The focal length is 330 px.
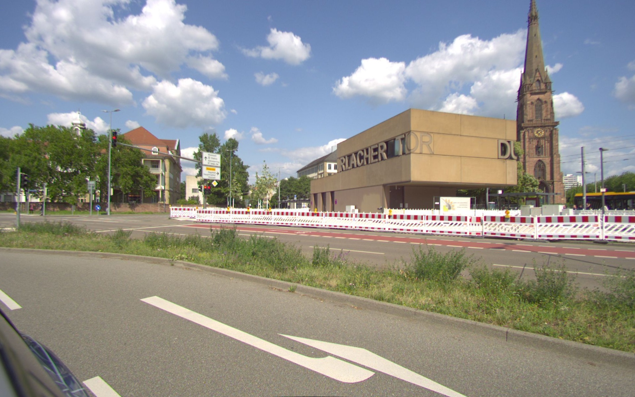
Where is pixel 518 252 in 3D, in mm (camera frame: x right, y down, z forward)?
(6524, 1693, 10480)

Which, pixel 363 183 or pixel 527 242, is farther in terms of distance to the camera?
pixel 363 183

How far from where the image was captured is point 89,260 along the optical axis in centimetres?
847

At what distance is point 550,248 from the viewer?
37.3 ft

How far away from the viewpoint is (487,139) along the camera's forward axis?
23.5 metres

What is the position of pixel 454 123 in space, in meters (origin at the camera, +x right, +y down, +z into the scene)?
(9.73, -4.91, 22.67)

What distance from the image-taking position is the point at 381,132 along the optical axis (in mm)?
25241

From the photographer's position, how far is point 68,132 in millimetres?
74773

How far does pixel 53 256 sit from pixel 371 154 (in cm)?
2164

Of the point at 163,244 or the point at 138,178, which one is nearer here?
the point at 163,244

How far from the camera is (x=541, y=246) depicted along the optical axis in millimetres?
11846

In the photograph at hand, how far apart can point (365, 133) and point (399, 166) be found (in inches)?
242

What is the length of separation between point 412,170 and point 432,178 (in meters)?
1.63

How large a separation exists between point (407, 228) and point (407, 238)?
603 cm

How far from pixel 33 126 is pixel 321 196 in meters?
72.6

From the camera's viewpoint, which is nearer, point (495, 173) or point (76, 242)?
point (76, 242)

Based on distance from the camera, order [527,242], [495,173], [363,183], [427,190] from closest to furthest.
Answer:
[527,242], [495,173], [427,190], [363,183]

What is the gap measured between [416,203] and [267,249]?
19.6 m

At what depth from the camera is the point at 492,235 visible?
50.3 ft

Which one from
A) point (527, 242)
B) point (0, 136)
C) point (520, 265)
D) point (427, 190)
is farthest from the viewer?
point (0, 136)

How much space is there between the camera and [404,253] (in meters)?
10.5

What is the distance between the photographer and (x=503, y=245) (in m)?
11.9

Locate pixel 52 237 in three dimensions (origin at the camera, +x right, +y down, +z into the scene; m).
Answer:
(-10.96, 1.64, 13.92)
